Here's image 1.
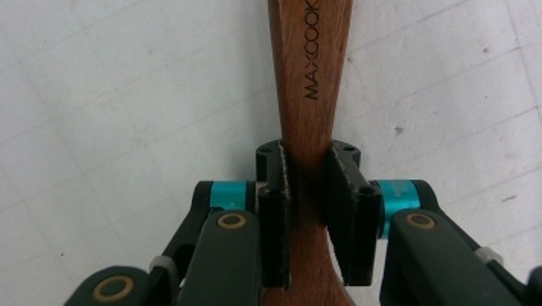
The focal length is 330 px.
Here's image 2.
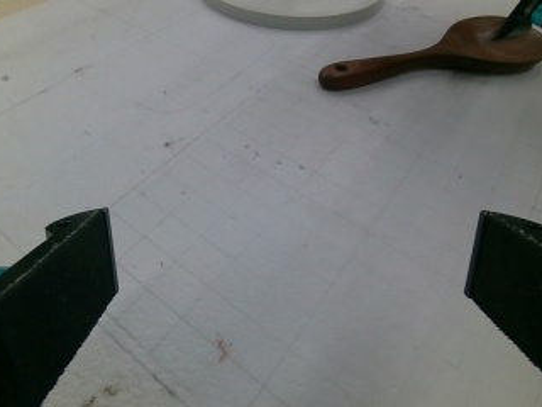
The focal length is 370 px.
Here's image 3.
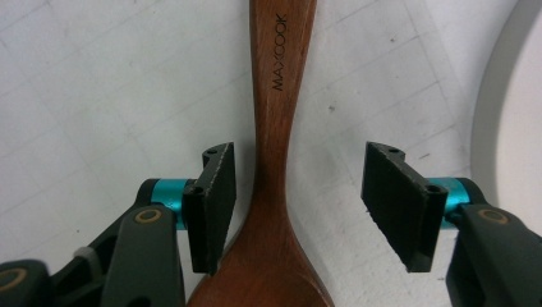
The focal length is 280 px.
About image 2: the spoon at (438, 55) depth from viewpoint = 12 inches
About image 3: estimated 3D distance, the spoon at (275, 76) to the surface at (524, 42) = 4 inches
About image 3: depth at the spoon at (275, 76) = 3 inches
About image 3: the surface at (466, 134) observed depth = 4 inches
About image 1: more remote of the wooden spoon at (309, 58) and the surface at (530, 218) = the surface at (530, 218)
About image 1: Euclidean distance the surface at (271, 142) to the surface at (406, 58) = 2 inches
